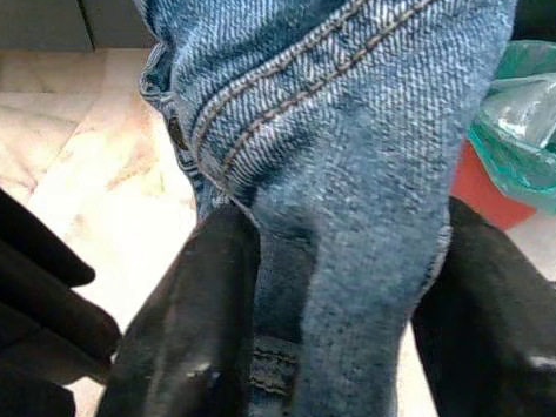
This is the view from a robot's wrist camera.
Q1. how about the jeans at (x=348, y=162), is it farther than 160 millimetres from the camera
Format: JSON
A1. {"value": false}

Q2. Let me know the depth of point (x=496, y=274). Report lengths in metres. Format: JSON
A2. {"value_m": 0.06}

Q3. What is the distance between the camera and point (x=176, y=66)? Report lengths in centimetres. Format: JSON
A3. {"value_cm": 9}

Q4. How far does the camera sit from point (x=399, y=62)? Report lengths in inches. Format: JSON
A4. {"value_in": 3}

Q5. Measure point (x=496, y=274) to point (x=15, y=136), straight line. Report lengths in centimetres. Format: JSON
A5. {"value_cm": 101}

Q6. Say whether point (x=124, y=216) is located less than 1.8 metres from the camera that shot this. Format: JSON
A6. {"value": true}

